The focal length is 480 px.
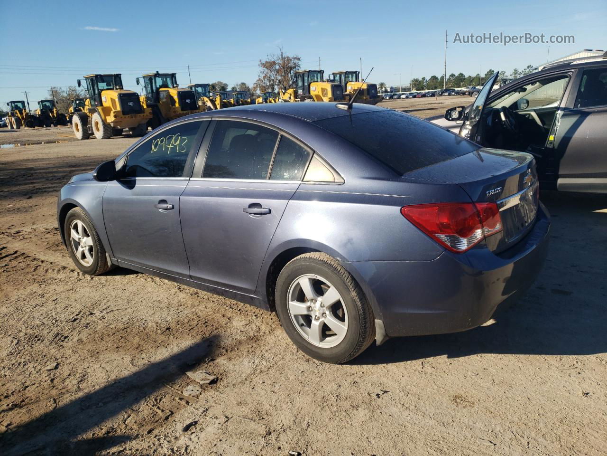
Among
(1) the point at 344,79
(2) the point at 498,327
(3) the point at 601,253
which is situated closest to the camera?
(2) the point at 498,327

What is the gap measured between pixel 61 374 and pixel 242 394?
3.98ft

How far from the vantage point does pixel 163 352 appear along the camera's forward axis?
10.5ft

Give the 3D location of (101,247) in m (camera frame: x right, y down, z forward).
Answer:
(-1.87, 0.18, 4.43)

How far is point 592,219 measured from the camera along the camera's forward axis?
5363 mm

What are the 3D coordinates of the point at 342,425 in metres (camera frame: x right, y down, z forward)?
(0.19, 0.99, 2.40)

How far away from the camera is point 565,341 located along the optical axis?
2996 millimetres

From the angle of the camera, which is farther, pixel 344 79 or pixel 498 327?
pixel 344 79

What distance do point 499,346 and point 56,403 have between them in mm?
2658

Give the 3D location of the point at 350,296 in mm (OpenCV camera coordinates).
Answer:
(262, 382, 2686)

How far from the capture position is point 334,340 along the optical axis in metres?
2.87

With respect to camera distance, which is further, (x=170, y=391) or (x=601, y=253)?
(x=601, y=253)

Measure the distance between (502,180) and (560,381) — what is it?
115 centimetres

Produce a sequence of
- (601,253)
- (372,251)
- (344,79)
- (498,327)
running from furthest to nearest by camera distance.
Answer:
(344,79)
(601,253)
(498,327)
(372,251)

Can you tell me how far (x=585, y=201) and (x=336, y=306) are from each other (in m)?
4.89

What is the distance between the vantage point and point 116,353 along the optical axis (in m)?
3.23

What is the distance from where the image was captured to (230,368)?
2.96 meters

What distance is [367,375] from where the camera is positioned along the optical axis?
2.81m

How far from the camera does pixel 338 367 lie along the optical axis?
2.91 m

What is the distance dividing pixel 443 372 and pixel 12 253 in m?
5.03

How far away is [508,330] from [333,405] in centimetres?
137

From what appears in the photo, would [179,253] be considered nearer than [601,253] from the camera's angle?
Yes

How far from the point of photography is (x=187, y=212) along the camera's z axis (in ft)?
11.5
